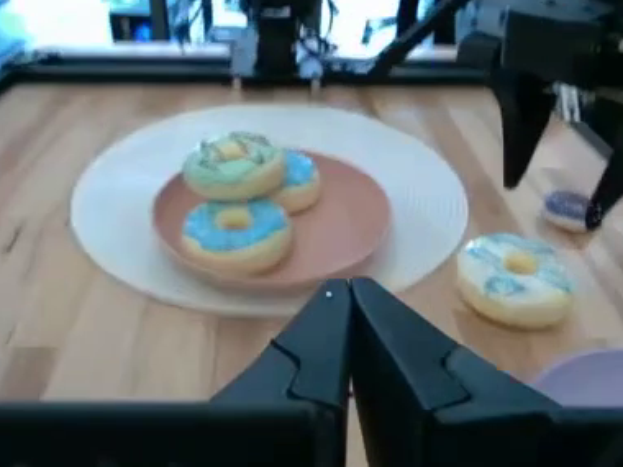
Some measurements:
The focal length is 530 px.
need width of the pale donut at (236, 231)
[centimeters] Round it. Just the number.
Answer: 8
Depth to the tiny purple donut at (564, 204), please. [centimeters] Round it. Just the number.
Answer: 48
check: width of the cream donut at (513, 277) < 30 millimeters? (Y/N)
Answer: N.
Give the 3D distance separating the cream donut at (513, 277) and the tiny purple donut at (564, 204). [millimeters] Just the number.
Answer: 152
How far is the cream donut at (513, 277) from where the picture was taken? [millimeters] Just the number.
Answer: 365
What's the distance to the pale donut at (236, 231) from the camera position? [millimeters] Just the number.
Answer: 392
